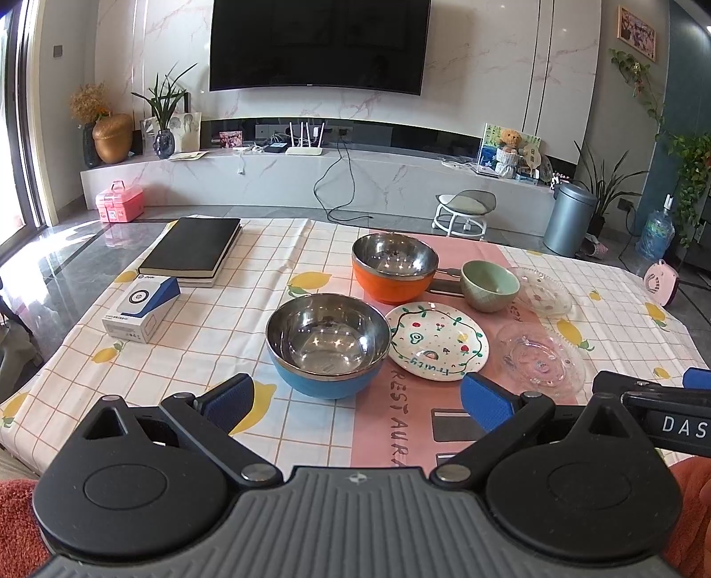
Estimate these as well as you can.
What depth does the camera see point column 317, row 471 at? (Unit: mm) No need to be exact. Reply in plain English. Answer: Measured from the camera, point column 317, row 471 is 61 millimetres away.
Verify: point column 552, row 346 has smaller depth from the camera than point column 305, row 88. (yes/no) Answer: yes
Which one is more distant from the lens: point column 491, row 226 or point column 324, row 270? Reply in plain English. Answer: Of the two, point column 491, row 226 and point column 324, row 270, the farther is point column 491, row 226.
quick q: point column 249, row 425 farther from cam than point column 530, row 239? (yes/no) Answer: no
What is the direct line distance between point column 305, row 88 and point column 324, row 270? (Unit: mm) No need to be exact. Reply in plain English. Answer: Straight-line distance, point column 305, row 88 to point column 324, row 270: 1560 millimetres.
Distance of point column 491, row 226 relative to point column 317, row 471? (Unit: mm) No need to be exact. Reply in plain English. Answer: The real-world distance between point column 317, row 471 and point column 491, row 226 is approximately 1942 millimetres.
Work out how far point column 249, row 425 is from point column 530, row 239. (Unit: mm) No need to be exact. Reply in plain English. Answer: The distance of point column 249, row 425 from point column 530, row 239 is about 1886 millimetres.
